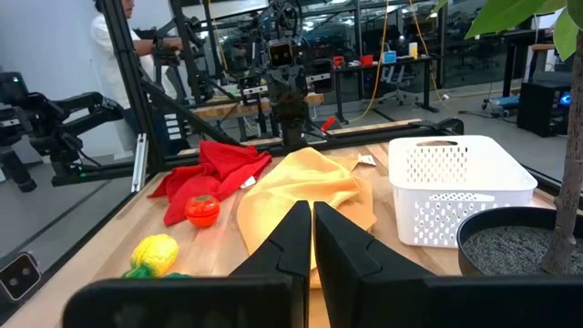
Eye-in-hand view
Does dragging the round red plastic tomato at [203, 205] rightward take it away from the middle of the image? No.
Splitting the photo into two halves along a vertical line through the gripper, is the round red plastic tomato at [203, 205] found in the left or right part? Left.
